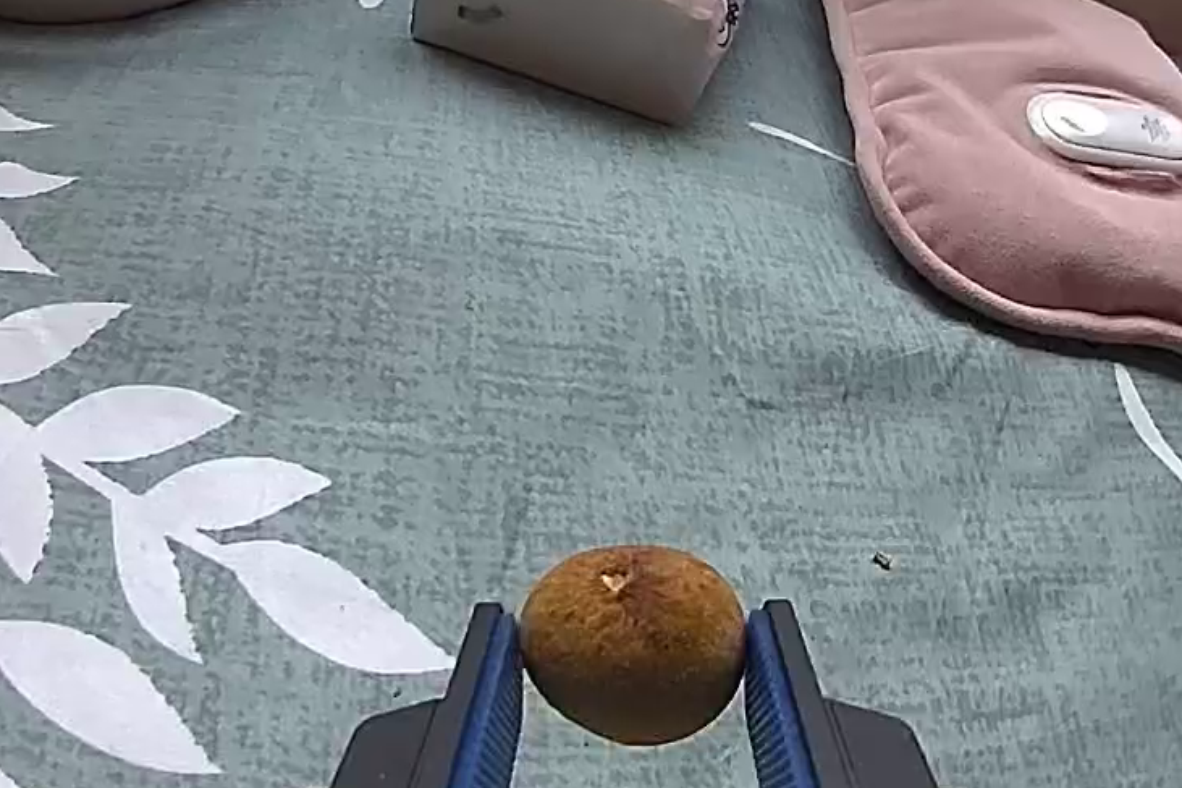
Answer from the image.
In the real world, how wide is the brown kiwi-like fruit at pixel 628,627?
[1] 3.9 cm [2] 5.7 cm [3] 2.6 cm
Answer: 3
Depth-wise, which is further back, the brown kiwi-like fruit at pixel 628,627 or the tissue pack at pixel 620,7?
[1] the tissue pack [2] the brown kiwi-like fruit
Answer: 1
